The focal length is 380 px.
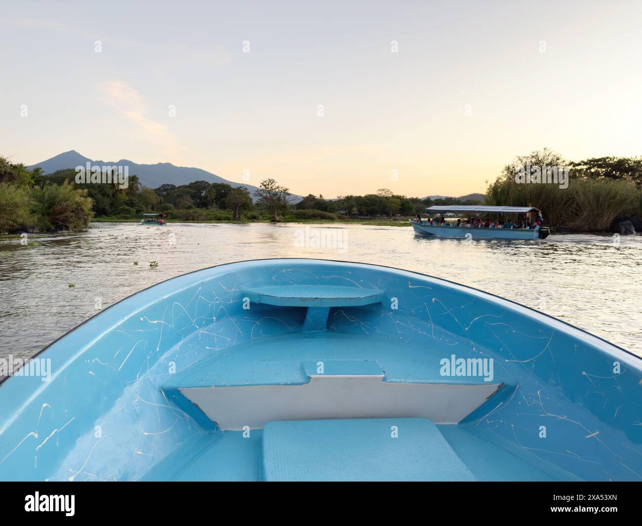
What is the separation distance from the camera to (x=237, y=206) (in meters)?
49.0

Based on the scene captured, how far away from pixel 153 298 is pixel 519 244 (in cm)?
1766

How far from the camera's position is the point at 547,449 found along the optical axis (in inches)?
51.4

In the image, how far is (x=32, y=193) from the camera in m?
18.2

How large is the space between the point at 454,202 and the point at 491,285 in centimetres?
5491

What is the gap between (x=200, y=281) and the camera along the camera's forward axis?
2.12 metres

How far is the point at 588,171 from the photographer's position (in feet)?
132

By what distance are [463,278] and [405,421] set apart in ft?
23.4

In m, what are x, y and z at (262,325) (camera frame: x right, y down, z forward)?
(-0.36, 0.39, 2.38)

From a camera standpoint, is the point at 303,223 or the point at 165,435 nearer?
the point at 165,435

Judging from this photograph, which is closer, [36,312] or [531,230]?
[36,312]

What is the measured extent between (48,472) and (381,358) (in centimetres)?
134

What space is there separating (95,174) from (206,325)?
185ft

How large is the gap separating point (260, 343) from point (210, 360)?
370mm

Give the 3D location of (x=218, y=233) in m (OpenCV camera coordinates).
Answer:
(-6.25, -1.81, 23.28)

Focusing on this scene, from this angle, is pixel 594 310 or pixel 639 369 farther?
pixel 594 310

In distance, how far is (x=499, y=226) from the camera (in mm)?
20406

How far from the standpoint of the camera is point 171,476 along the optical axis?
117cm

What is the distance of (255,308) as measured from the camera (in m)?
2.42

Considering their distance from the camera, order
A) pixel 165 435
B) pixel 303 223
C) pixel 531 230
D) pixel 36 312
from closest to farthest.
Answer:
pixel 165 435
pixel 36 312
pixel 531 230
pixel 303 223

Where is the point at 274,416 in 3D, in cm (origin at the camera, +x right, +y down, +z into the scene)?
(-19, 61, 151)

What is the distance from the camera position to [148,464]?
3.92ft

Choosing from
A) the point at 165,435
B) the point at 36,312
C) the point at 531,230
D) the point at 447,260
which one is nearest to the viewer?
the point at 165,435
